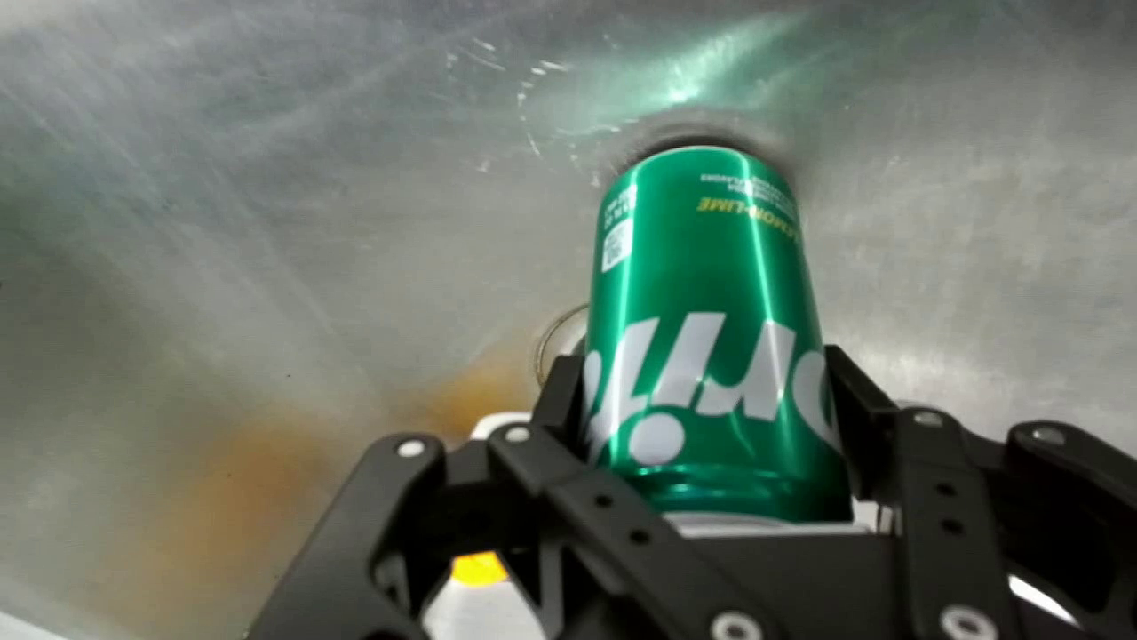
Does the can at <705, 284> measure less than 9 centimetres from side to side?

yes

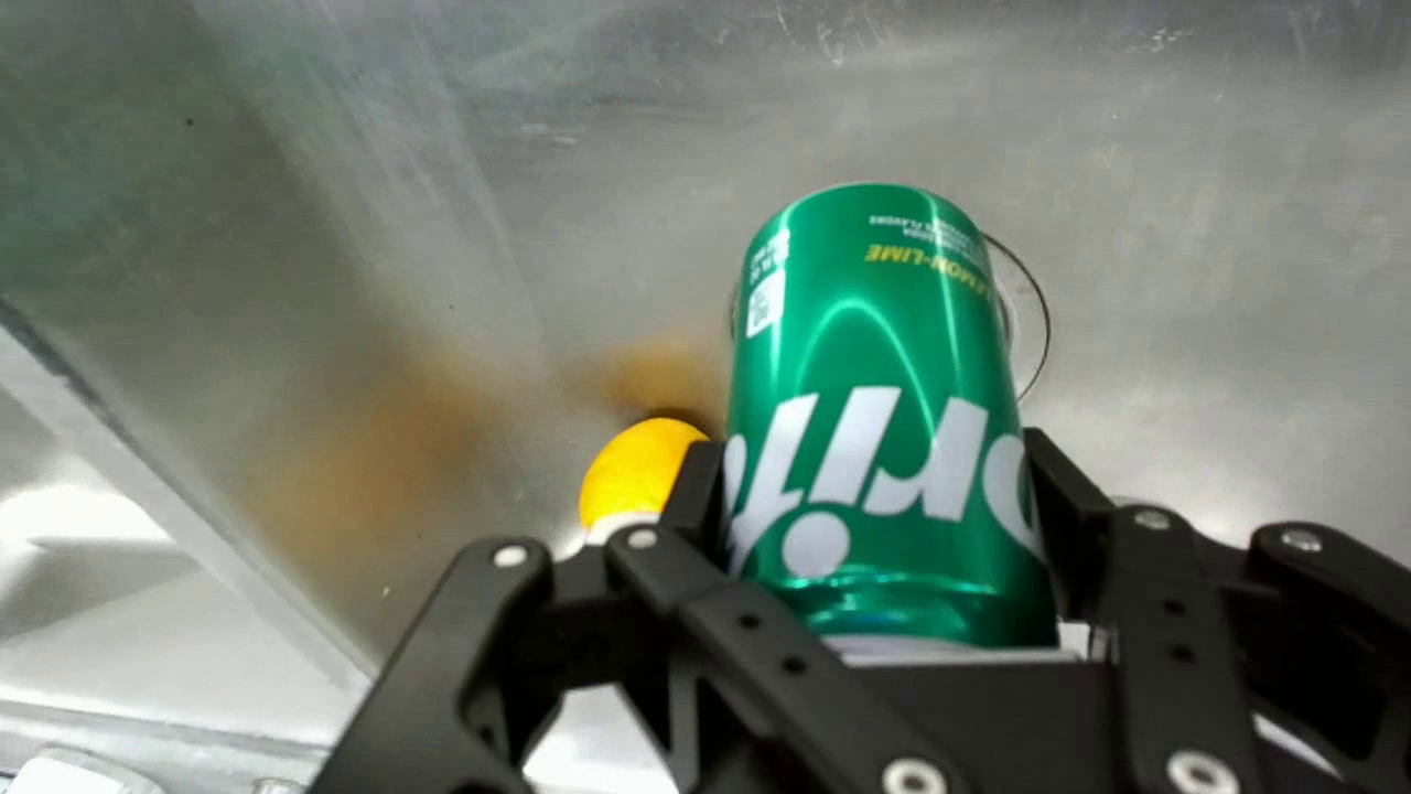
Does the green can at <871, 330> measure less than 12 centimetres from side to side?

yes

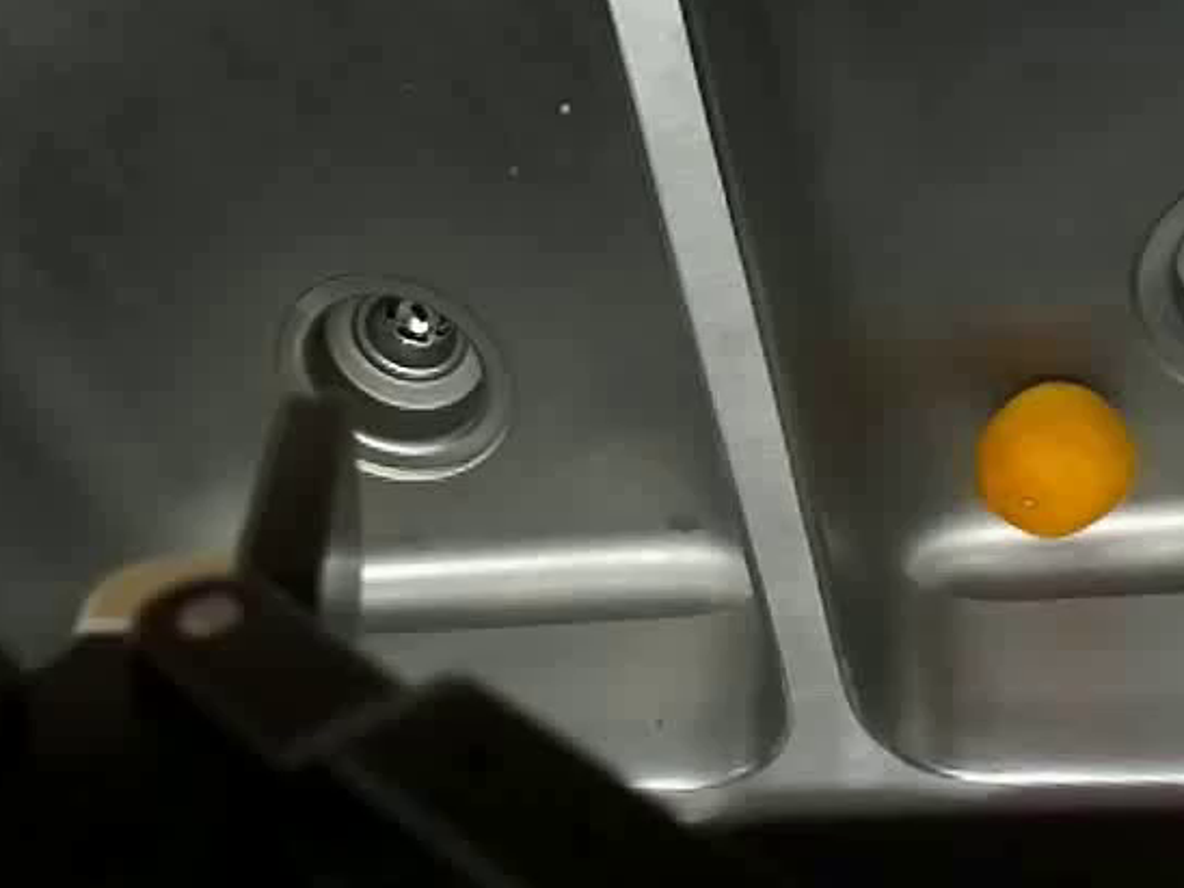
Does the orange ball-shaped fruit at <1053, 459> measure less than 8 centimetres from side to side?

yes

